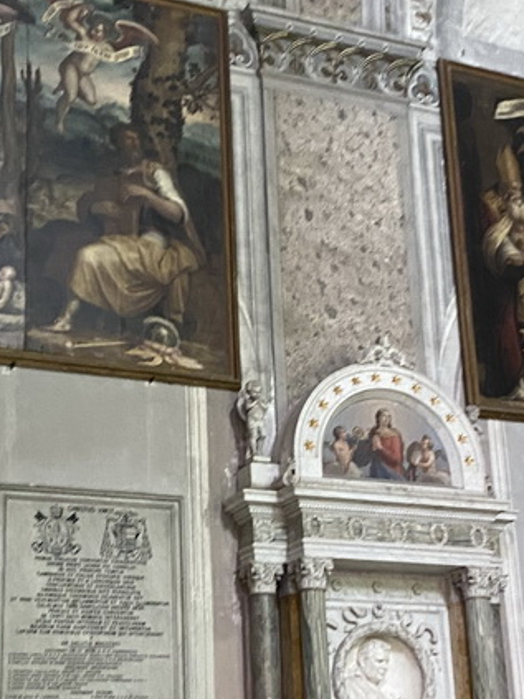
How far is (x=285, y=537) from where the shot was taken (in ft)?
29.1

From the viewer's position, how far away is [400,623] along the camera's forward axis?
30.2ft

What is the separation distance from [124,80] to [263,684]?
15.0ft

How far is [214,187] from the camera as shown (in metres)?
9.93

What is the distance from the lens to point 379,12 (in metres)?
11.2

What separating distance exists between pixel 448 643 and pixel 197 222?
3.61 meters

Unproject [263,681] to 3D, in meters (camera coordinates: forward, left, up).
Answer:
(8.54, -0.01, -2.23)

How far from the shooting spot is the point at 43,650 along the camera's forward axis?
8.04 m

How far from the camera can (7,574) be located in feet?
26.6

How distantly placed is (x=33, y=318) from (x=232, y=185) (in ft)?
6.65

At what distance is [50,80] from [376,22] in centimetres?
301

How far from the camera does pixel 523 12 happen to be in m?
12.1

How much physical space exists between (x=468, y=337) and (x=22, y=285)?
3.60 meters

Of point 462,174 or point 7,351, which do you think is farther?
point 462,174

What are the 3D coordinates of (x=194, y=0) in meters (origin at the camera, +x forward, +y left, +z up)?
(10.48, 0.54, 2.73)

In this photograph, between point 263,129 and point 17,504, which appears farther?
point 263,129

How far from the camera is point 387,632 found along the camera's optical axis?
361 inches

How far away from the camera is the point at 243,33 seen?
10.6 meters

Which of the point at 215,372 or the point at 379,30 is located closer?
the point at 215,372

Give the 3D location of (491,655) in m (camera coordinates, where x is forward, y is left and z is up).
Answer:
(9.15, -1.64, -2.18)

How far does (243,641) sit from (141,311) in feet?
8.02
